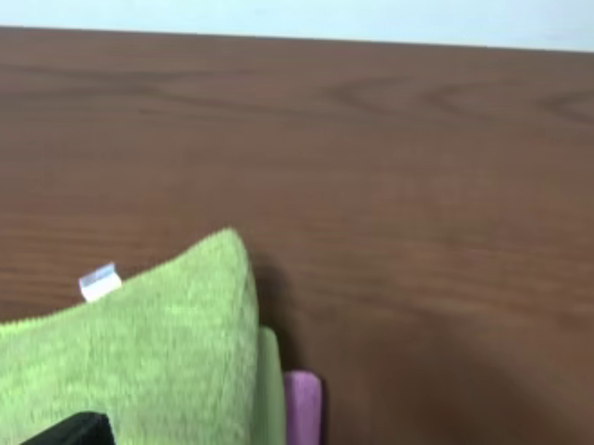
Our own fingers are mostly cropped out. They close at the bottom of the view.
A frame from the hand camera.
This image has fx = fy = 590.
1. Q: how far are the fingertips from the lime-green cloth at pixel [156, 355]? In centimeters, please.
approx. 18.0 centimeters
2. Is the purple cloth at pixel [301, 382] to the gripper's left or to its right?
left
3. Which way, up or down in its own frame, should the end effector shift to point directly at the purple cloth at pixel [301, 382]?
down
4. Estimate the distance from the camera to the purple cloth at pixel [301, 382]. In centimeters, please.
approx. 31.0 centimeters
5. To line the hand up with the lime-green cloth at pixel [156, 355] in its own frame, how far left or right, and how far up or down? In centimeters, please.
9.2 centimeters to the left and 8.5 centimeters down
